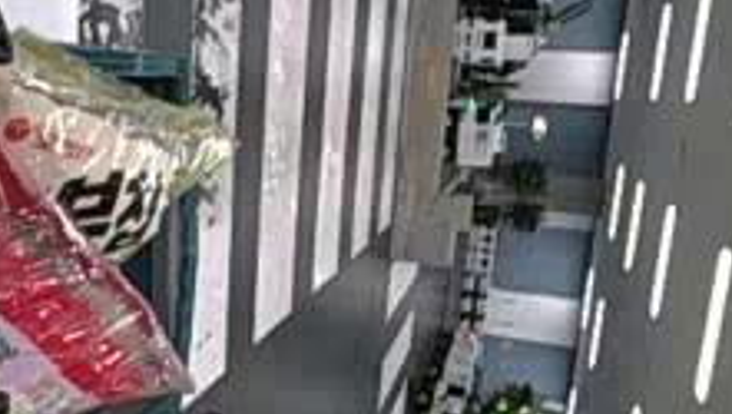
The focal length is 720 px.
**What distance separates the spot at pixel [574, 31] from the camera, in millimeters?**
14388

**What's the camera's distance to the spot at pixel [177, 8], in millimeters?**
2213

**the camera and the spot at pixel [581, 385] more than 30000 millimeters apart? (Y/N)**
N

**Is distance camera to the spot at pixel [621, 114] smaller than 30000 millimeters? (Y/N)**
Y

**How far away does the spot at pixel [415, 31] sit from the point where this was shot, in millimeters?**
6546

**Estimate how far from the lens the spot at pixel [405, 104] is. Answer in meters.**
6.501

